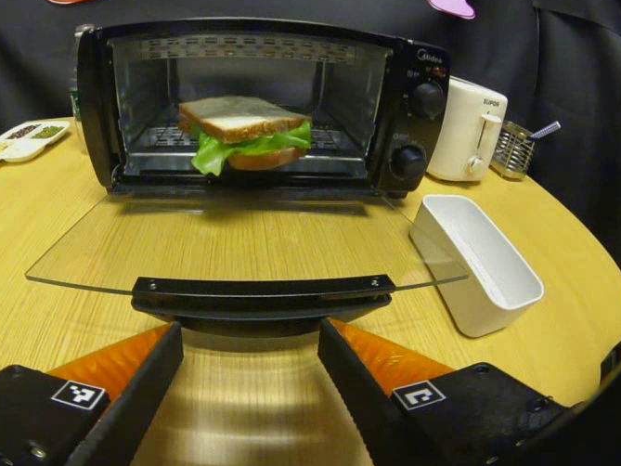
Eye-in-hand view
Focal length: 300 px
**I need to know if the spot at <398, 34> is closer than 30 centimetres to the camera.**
no

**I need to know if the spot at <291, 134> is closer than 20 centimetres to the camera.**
no

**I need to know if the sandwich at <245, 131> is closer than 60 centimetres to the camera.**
yes

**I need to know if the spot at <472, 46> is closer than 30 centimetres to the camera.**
no

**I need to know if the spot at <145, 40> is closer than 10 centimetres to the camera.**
no

